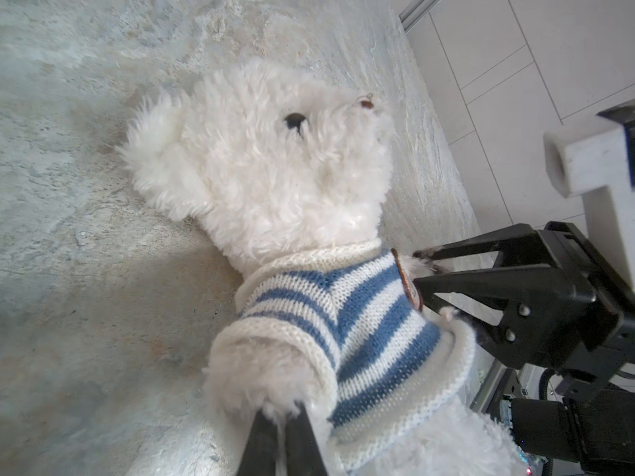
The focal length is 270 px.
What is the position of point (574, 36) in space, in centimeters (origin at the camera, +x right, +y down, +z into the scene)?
(45.8, -34.0, 57.9)

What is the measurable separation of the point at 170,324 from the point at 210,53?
0.214m

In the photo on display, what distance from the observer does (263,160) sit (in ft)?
0.414

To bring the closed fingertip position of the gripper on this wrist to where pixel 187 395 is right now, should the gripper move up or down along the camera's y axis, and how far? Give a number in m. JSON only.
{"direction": "down", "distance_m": 0.027}

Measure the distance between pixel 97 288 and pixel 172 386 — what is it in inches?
2.48

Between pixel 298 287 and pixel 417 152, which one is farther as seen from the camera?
pixel 417 152

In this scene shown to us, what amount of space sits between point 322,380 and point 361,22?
586 millimetres

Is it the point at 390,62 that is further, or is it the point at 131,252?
the point at 390,62

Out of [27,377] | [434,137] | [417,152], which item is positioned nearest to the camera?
[27,377]

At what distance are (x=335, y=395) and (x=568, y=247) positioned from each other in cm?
19.7

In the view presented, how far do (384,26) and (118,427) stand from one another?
28.37 inches

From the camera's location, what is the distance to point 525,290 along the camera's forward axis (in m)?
0.175

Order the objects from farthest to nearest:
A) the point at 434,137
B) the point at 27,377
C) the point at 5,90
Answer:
the point at 434,137 > the point at 5,90 > the point at 27,377

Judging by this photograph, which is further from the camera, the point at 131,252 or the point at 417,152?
the point at 417,152

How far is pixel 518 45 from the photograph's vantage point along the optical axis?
24.67 inches

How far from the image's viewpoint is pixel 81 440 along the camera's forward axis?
0.101 meters

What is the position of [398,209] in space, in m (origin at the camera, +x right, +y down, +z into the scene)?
(0.108, -0.035, 0.391)

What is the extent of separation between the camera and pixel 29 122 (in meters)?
0.122

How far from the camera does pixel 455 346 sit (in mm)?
137

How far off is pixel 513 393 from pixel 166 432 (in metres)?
0.488

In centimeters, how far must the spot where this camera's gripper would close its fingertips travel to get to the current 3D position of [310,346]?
2.3

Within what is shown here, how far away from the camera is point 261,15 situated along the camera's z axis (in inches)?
11.78

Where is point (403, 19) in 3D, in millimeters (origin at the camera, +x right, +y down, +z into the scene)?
(205, -507, 731)

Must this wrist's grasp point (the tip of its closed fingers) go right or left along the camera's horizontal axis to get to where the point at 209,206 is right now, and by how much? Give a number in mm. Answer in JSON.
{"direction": "left", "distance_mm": 41}

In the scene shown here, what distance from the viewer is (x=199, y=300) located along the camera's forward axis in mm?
157

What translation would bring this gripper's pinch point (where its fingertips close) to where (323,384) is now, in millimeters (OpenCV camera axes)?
(16, -8, 1)

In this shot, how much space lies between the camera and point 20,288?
10.1 cm
